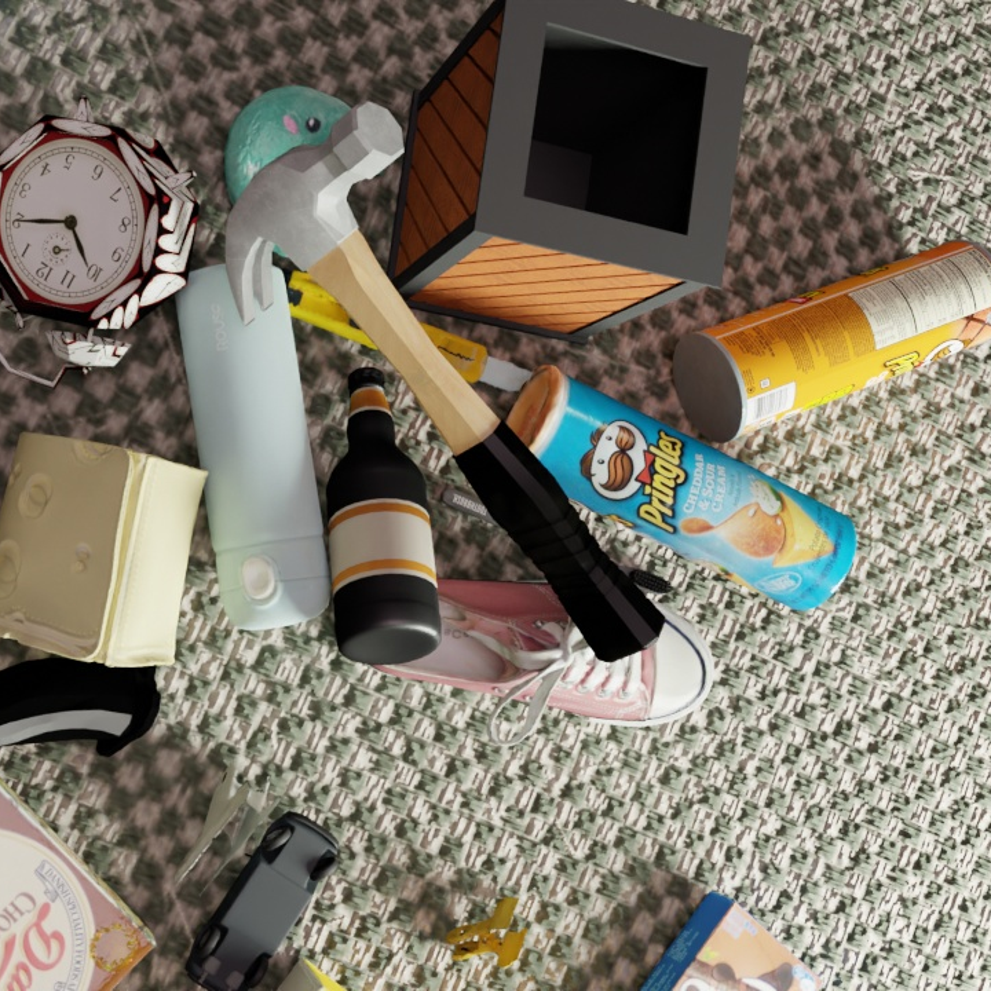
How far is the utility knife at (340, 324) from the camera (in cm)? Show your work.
Edges: (287, 290), (523, 386)
Physical span across the line of sight ≈ 16.0 cm
Span in the image = √((523 - 287)² + (386 - 290)²) = 255 px
Focal length ≈ 1260 px
Distance = focal length × physical span / span in the image = 1260 × 16.0 / 255 = 79.1 cm
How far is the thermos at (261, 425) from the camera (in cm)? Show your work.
Edges: (222, 264), (277, 628)
Physical span across the line of sight ≈ 21.3 cm
Span in the image = √((277 - 222)² + (628 - 264)²) = 368 px
Distance = focal length × physical span / span in the image = 1260 × 21.3 / 368 = 72.9 cm
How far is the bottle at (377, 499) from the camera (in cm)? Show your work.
Edges: (366, 367), (390, 666)
Physical span across the line of sight ≈ 17.5 cm
Span in the image = √((390 - 366)² + (666 - 367)²) = 300 px
Distance = focal length × physical span / span in the image = 1260 × 17.5 / 300 = 73.5 cm
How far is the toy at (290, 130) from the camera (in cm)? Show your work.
Edges: (226, 188), (348, 105)
Physical span across the line of sight ≈ 9.0 cm
Span in the image = √((348 - 226)² + (188 - 105)²) = 148 px
Distance = focal length × physical span / span in the image = 1260 × 9.0 / 148 = 76.6 cm
